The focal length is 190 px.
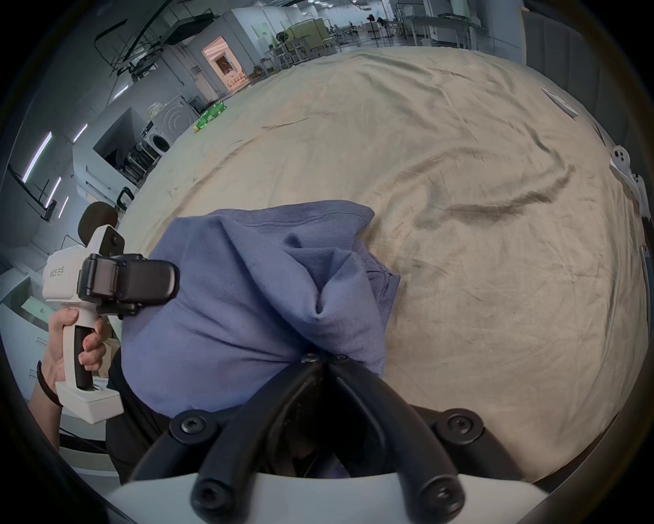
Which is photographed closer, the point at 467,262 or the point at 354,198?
the point at 467,262

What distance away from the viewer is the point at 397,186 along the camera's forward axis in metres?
0.137

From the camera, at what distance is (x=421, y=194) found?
0.128 m

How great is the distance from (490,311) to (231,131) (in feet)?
1.654

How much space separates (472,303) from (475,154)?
5.45 inches

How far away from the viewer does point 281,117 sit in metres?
0.265

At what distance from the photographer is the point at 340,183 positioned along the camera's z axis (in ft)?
0.512

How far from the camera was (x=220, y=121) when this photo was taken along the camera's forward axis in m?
0.456

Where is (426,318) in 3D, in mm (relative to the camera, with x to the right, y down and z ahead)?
(57, 32, 99)

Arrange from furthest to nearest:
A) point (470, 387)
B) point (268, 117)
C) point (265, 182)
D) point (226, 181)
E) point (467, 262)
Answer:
point (268, 117), point (226, 181), point (265, 182), point (467, 262), point (470, 387)

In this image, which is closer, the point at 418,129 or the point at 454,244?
the point at 454,244

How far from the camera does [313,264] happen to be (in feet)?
0.356

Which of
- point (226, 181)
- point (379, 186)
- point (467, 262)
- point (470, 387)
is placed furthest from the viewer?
point (226, 181)

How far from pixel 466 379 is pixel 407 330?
4.7 centimetres

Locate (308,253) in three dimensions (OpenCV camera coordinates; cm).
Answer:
(-1.1, -0.5, 11.0)

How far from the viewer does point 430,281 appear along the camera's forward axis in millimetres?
105

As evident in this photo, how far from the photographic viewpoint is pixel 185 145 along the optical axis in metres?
0.532

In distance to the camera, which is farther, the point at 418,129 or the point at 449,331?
the point at 418,129

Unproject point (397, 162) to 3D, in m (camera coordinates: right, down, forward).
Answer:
(0.061, -0.086, 0.147)

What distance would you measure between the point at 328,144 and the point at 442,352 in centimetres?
21.4

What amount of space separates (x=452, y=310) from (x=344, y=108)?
27.3cm

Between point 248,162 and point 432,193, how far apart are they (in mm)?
229

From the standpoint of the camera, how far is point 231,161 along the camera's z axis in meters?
0.249
